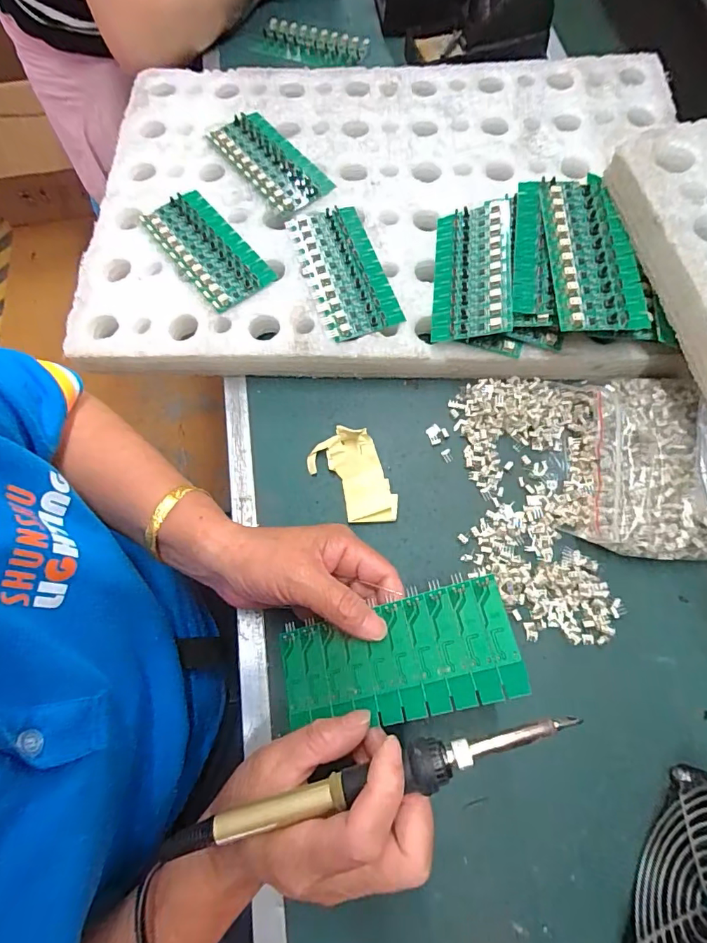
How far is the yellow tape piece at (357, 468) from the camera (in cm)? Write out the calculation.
Edge pixels: (327, 438), (393, 521)
Real span ≈ 8.4 cm
Apparent span = √((393 - 327)² + (521 - 438)²) = 106 px
Focal length ≈ 470 px
Depth = focal length × real span / apparent span = 470 × 8.4 / 106 = 37.2 cm
